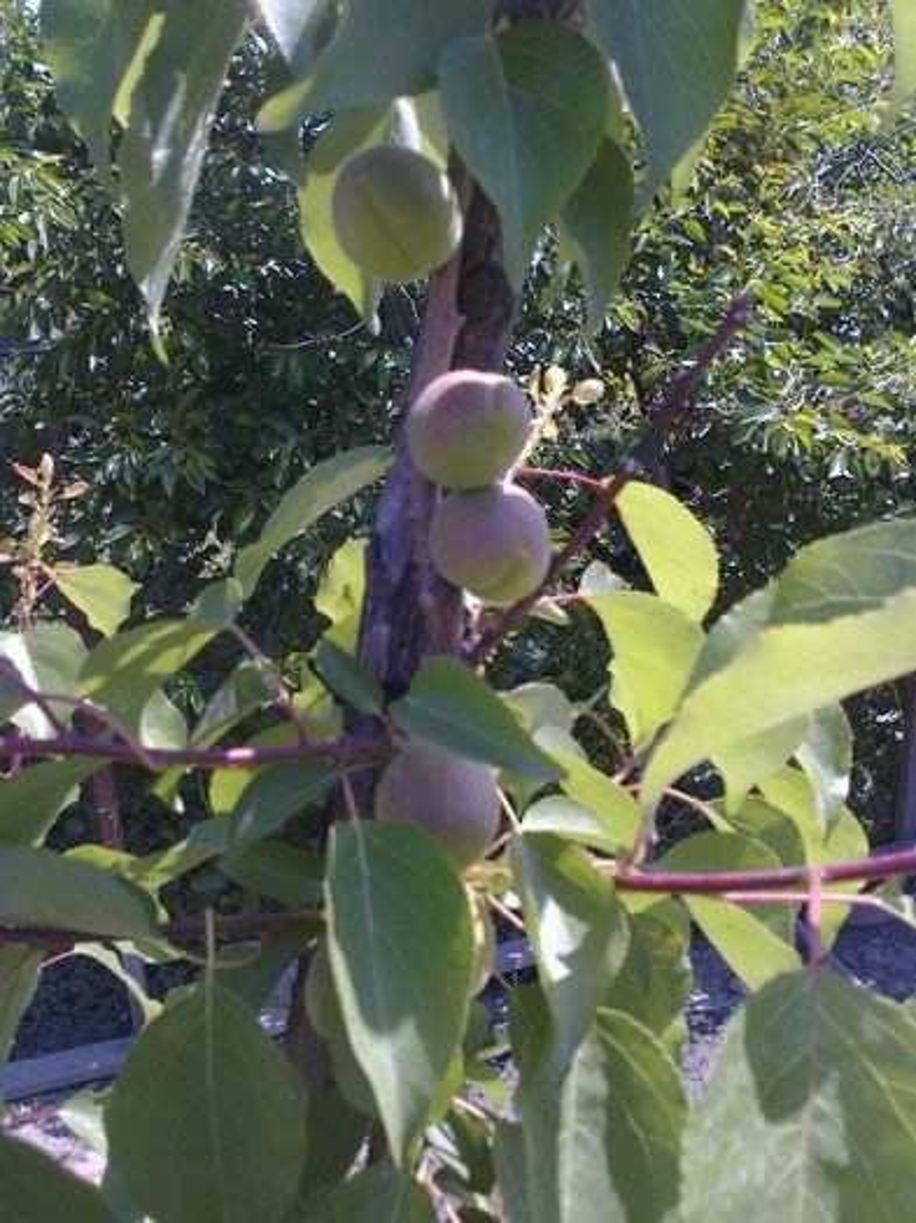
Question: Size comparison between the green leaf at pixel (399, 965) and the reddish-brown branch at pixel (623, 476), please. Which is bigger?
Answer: The reddish-brown branch comes out bigger.

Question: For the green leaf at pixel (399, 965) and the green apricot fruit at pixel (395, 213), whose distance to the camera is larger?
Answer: It's the green apricot fruit.

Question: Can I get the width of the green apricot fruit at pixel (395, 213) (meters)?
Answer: About 0.038m, judging by the image.

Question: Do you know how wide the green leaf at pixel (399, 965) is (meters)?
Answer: Just about 0.036m.

